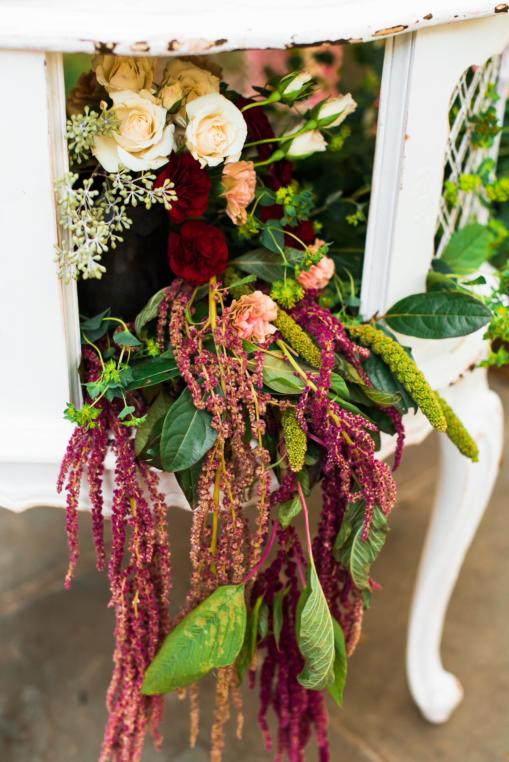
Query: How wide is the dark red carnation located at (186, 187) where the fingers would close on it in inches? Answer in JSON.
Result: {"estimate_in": 1.9}
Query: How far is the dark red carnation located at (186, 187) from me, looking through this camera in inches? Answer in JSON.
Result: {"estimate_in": 26.6}
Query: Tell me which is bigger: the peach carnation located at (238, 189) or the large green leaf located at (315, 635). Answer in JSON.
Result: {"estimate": "large green leaf"}
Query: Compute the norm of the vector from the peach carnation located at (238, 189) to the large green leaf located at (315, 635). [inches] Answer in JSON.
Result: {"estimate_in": 14.6}
